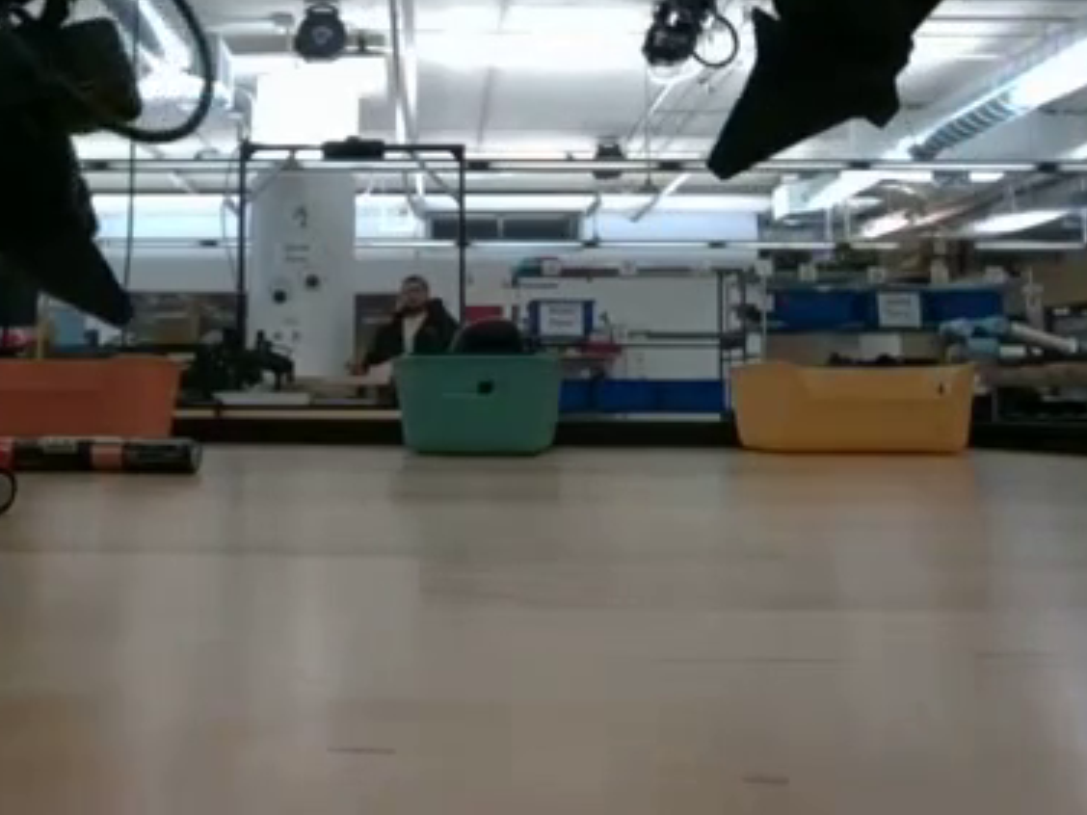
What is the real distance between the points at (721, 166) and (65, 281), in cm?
31.7
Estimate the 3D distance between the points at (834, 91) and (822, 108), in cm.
1.4
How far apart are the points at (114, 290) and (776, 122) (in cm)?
31.9
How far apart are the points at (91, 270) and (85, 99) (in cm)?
8.8
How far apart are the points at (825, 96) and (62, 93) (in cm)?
35.1
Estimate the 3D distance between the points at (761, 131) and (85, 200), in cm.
32.7
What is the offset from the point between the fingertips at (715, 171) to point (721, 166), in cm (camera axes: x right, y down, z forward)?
0.1, -0.2, -0.7
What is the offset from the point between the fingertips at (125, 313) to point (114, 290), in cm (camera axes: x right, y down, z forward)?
-0.3, -1.0, -0.6
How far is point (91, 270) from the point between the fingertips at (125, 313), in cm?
2.5
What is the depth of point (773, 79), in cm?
45.7
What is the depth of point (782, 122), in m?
0.452
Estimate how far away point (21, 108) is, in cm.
41.4
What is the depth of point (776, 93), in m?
0.456
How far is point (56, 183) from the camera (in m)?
0.411
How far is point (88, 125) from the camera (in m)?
0.468
